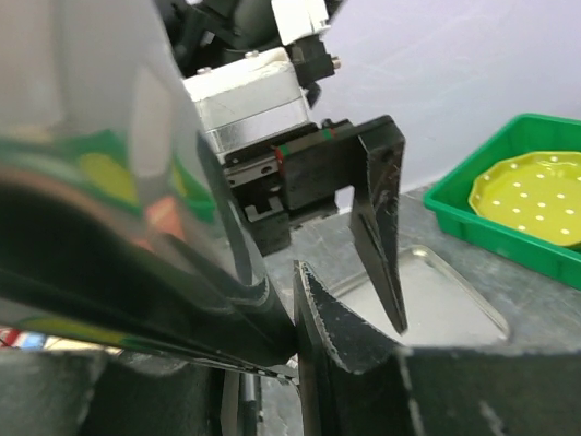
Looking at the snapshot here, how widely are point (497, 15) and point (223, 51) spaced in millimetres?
552

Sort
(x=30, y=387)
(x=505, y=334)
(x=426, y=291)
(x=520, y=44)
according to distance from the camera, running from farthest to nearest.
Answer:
(x=520, y=44), (x=426, y=291), (x=505, y=334), (x=30, y=387)

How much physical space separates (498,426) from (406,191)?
0.728 meters

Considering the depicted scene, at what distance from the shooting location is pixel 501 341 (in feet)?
1.541

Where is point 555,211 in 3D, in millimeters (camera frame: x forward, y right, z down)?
(565, 346, -9)

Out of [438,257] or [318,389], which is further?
[438,257]

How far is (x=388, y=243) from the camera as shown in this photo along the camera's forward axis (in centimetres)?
23.8

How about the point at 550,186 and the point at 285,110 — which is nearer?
the point at 285,110

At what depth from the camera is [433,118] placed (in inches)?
28.66

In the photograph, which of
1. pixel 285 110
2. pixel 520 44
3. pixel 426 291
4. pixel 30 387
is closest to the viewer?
pixel 30 387

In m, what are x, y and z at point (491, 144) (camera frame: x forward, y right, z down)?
(0.643, 0.301, -0.110)

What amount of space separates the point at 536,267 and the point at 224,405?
20.87 inches

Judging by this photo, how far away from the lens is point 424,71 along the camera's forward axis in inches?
26.69

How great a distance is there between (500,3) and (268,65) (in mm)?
627

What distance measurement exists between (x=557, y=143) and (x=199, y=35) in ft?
1.959

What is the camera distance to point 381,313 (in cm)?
55.2

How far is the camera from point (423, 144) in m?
0.757

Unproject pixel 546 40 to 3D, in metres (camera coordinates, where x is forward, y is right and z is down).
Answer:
(0.669, 0.401, -0.277)

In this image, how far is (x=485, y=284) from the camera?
53.2 cm

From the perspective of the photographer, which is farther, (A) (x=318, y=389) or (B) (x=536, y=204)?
(B) (x=536, y=204)

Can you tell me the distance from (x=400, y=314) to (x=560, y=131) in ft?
1.749

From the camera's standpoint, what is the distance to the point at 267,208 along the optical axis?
0.245 m

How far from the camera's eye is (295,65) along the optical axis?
0.159m
